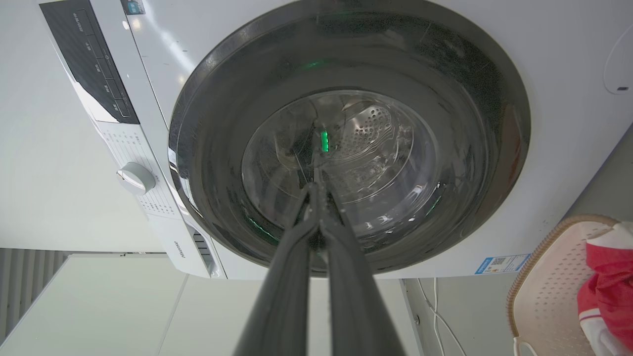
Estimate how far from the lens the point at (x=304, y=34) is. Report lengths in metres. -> 0.234 metres.
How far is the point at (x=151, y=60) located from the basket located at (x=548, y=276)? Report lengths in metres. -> 0.705 metres.
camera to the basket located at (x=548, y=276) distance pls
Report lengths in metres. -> 0.411 metres.
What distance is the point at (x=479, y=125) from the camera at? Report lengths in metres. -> 0.304 metres.
